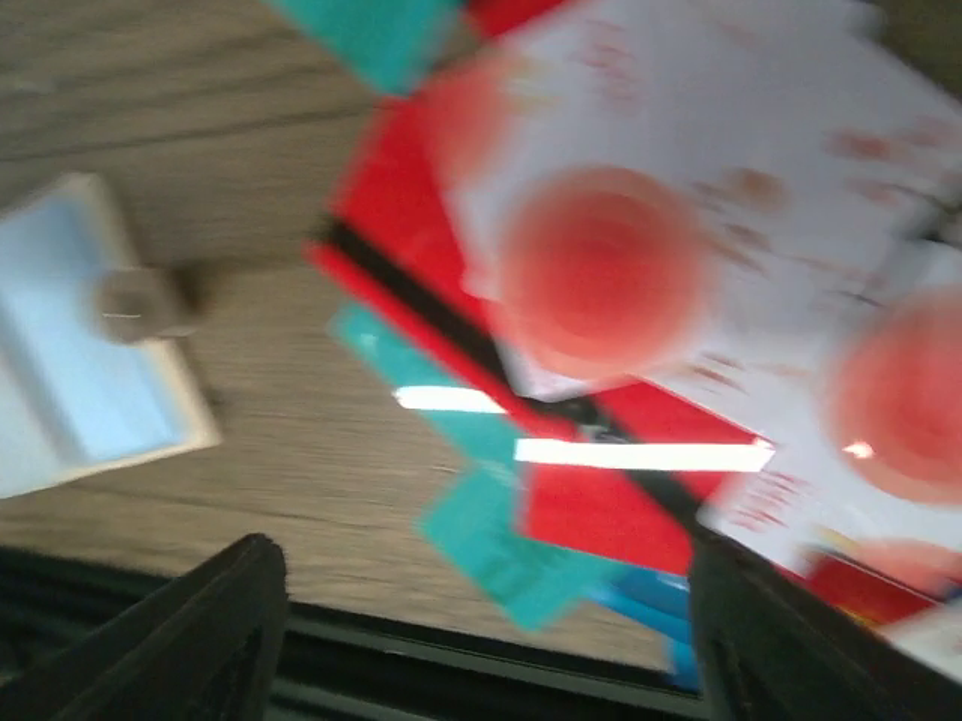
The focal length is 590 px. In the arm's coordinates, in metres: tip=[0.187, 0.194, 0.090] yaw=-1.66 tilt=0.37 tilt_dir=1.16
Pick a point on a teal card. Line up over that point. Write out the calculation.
Teal card: pixel (388, 41)
Going straight down, the gripper lands at: (579, 405)
Offset right in the image ≈ -0.055 m
Offset up in the image ≈ 0.094 m
Image right, in the arm's axes = (cos(yaw), sin(yaw)) = (cos(-1.66), sin(-1.66)) = (-0.089, -0.996)
Image up, in the arm's axes = (-sin(yaw), cos(yaw)) = (0.996, -0.089)
Move = offset right * image right + offset up * image up = -0.055 * (-0.089, -0.996) + 0.094 * (0.996, -0.089) = (0.099, 0.046) m
Target = tip + move = (0.187, 0.194) + (0.099, 0.046) = (0.286, 0.240) m
Distance to move = sqrt(0.099^2 + 0.046^2) = 0.109 m
Lined up to begin with (within 0.02 m)? 0.109 >= 0.02, so no
